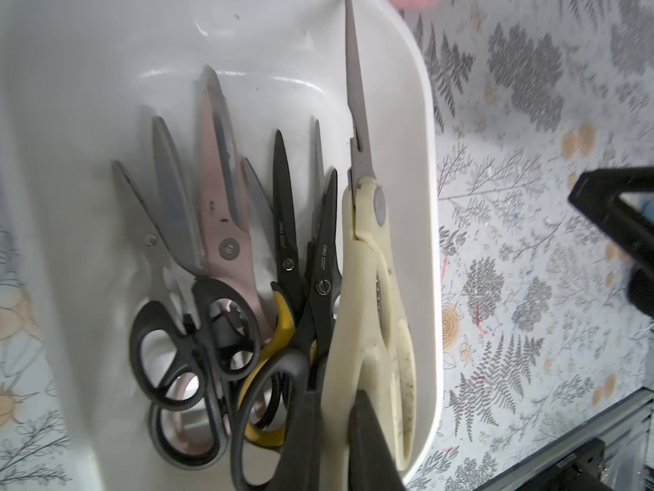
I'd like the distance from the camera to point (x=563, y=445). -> Looks like 371 millimetres.
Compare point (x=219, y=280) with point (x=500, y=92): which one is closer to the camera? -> Going with point (x=219, y=280).
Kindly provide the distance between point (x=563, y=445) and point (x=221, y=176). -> Around 528 millimetres.
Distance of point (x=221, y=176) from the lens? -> I'd say 156 millimetres.
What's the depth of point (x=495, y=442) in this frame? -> Estimated at 308 millimetres.
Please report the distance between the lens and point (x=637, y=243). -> Depth: 115 millimetres.
